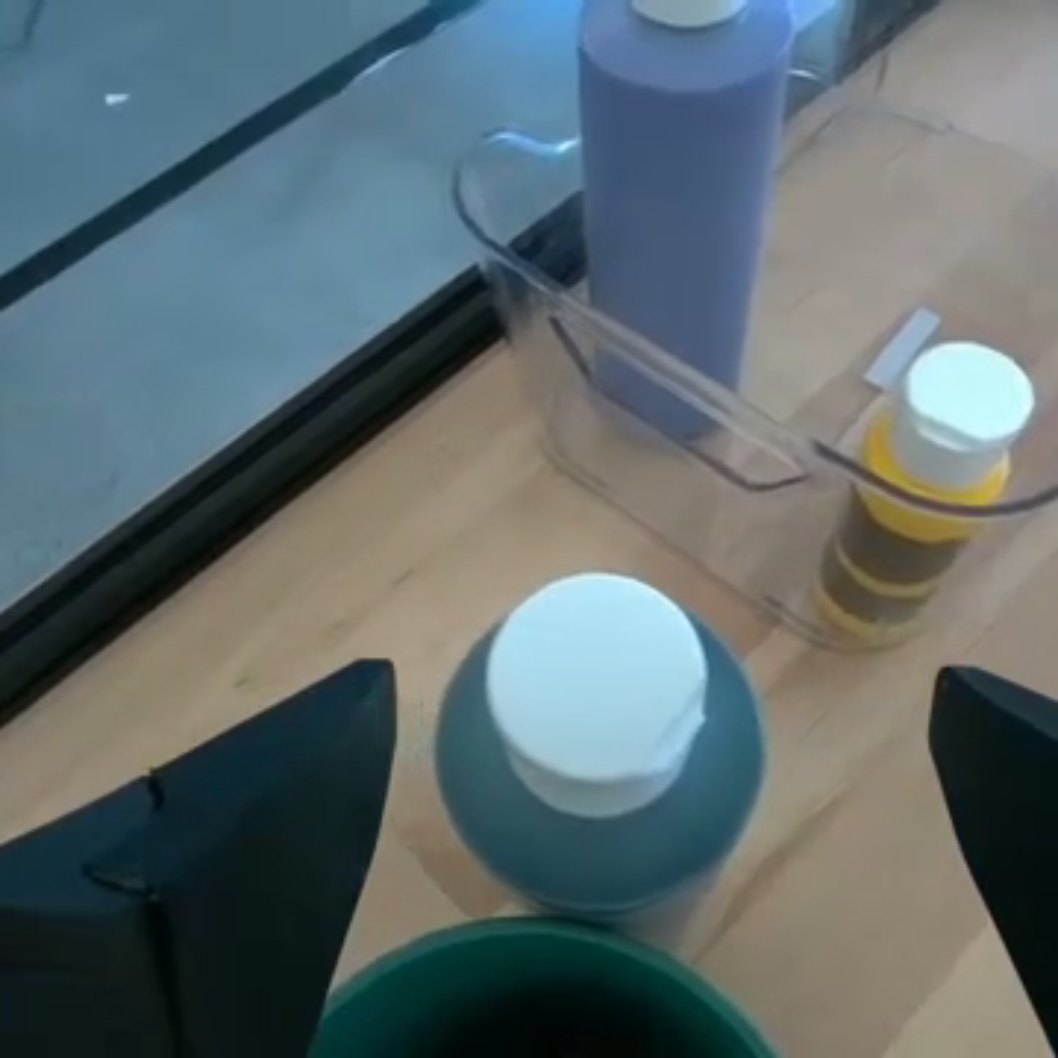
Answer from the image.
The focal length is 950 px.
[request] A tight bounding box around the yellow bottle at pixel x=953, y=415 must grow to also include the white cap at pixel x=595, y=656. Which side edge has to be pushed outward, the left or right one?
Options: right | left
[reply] left
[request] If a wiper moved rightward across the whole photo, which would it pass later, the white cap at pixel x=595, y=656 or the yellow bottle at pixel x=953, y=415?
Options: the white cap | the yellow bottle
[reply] the yellow bottle
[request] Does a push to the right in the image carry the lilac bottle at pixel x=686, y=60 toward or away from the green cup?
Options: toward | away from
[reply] away from
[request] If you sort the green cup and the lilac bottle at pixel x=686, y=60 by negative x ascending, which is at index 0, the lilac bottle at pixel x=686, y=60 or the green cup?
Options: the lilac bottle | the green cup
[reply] the lilac bottle
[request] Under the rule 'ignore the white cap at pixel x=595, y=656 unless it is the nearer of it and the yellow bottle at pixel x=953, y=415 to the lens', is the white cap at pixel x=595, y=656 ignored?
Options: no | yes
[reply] no
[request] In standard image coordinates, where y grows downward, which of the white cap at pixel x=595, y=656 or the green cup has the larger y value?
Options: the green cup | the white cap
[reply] the green cup
